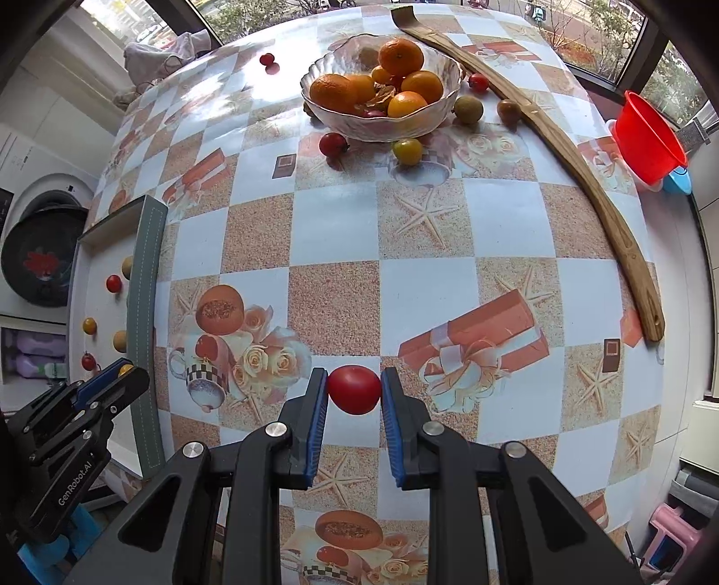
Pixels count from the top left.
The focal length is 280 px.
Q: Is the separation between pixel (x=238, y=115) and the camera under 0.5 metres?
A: yes
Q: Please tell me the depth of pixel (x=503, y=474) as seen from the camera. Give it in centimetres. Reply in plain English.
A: Pixel (x=503, y=474) has a depth from the camera of 5.7 centimetres.
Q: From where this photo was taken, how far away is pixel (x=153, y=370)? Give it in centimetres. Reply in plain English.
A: The range from the camera to pixel (x=153, y=370) is 21.6 centimetres.
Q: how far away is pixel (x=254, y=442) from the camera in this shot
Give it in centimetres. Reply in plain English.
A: Pixel (x=254, y=442) appears at a camera distance of 6.8 centimetres.
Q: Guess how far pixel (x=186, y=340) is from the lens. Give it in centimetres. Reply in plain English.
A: The z-distance from the camera to pixel (x=186, y=340) is 21.0 centimetres.
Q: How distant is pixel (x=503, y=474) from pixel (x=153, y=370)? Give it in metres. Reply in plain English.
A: A straight line from pixel (x=153, y=370) to pixel (x=503, y=474) would be 0.286 metres long.
